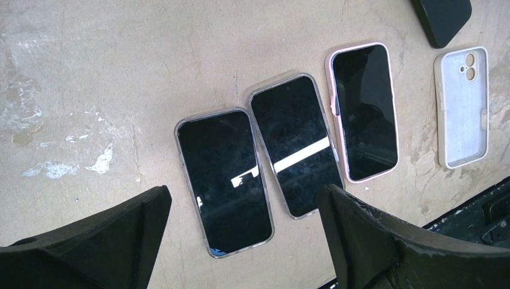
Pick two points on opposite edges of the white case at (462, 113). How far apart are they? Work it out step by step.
Actual size ≈ 15.4 cm
Endpoints: (460, 50), (465, 164)
Size in the image = √((465 - 460)² + (164 - 50)²) = 114 px
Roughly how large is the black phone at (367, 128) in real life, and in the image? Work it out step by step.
Actual size ≈ 15.0 cm
Endpoints: (355, 47), (375, 176)
Size in the image = √((375 - 355)² + (176 - 47)²) = 131 px
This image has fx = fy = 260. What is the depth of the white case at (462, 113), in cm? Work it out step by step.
Depth = focal length · actual size / size in the image = 260 · 15.4 / 114 = 35.1 cm
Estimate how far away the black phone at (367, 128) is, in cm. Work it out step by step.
Depth = focal length · actual size / size in the image = 260 · 15.0 / 131 = 29.8 cm
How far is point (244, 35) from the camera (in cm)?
25.0
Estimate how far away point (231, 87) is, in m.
0.255
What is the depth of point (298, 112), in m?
0.268
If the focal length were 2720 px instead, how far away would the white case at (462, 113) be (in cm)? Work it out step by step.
Depth = focal length · actual size / size in the image = 2720 · 15.4 / 114 = 367.4 cm
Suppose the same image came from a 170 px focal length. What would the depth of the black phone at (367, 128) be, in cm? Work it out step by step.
Depth = focal length · actual size / size in the image = 170 · 15.0 / 131 = 19.5 cm
